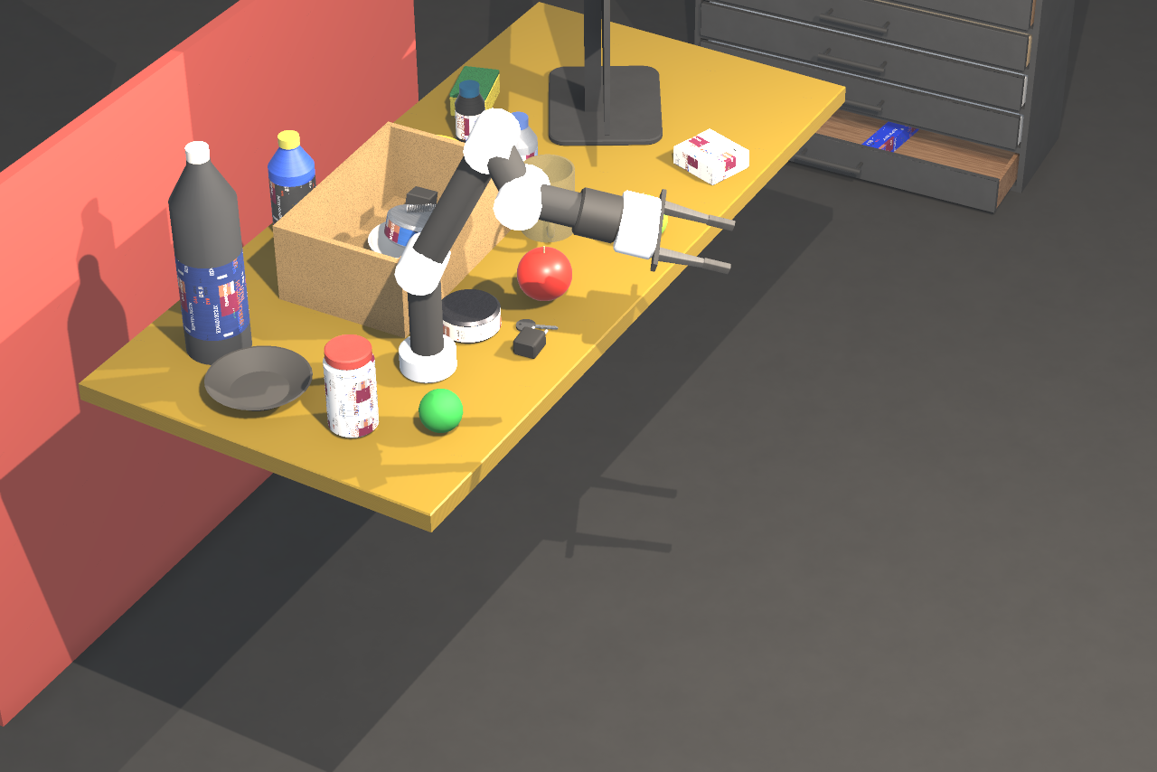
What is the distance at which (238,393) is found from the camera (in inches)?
135.09

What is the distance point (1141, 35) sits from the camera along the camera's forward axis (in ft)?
18.528

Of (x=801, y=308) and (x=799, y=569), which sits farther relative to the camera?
(x=801, y=308)

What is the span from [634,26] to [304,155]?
214.4 centimetres

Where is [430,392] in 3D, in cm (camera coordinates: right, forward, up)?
(-18.8, 334.7, -0.9)

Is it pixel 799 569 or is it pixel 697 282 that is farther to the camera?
pixel 697 282

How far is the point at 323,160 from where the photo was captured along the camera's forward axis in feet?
14.180

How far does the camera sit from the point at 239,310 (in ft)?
11.347

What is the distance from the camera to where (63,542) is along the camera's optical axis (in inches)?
157.31

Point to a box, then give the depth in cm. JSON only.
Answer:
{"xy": [710, 156], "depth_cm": 383.3}

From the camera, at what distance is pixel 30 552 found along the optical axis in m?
3.926

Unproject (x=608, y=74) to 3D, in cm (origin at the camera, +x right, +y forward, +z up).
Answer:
(4.2, 364.0, 43.0)

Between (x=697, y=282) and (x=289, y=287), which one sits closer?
(x=289, y=287)

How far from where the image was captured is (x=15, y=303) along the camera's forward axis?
3711 mm

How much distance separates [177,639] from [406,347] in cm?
92.4

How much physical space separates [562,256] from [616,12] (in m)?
2.270

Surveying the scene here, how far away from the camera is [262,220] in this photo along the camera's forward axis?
165.92 inches

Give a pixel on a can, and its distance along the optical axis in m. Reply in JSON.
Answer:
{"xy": [470, 315], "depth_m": 3.512}

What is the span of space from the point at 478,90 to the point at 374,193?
245 millimetres
